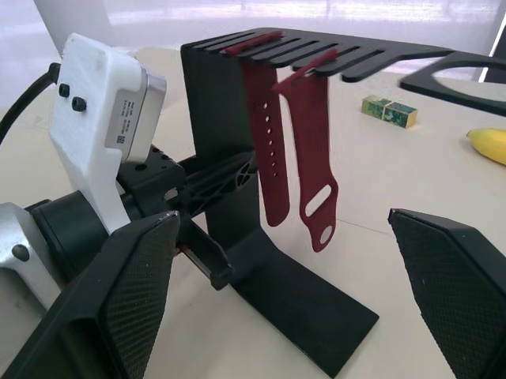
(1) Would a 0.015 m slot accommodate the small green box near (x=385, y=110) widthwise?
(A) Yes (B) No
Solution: (B) No
